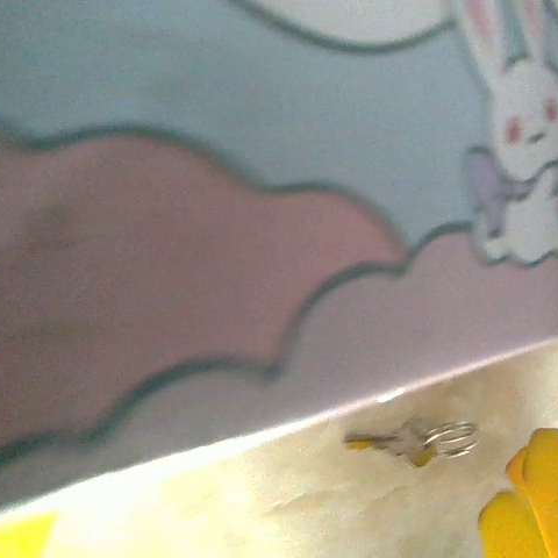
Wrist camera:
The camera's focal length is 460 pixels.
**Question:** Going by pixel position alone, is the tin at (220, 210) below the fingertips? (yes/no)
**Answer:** No.

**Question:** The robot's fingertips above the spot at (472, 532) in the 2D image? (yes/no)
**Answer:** Yes.

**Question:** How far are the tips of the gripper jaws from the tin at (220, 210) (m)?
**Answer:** My estimate: 0.076m.

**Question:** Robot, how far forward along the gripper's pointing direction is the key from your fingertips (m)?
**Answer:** 0.052m from the fingertips.

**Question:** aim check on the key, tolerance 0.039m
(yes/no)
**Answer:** no

